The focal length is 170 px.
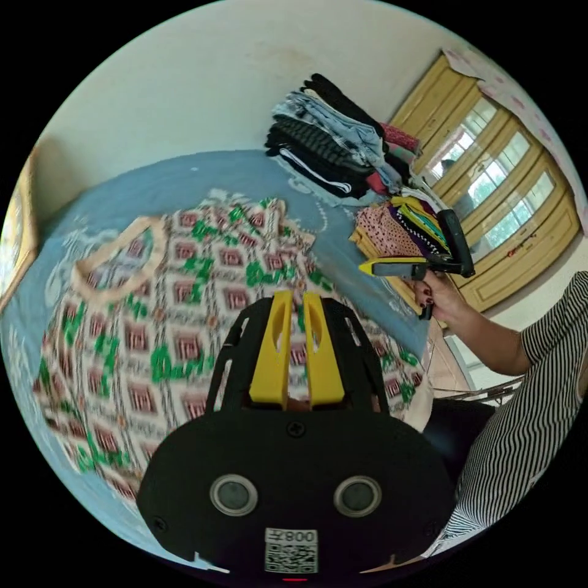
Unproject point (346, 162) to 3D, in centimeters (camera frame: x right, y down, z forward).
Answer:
(17.0, -46.9, 46.8)

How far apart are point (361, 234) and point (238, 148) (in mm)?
679

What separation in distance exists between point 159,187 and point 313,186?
1.805 feet

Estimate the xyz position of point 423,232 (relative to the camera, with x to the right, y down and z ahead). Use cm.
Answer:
(59.7, -31.0, 64.6)

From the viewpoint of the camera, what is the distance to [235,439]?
42 millimetres

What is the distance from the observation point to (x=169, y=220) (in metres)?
0.310

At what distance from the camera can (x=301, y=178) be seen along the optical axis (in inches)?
24.16

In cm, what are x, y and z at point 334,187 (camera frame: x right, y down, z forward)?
(14.2, -41.5, 56.1)

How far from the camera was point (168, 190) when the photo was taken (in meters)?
0.355

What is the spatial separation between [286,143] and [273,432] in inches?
33.52

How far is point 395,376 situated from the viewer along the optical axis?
34.2cm

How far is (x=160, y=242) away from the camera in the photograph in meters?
0.290

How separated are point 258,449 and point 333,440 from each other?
2.4 centimetres

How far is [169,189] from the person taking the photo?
1.172ft

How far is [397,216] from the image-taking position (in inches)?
26.66

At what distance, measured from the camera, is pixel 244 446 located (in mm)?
41
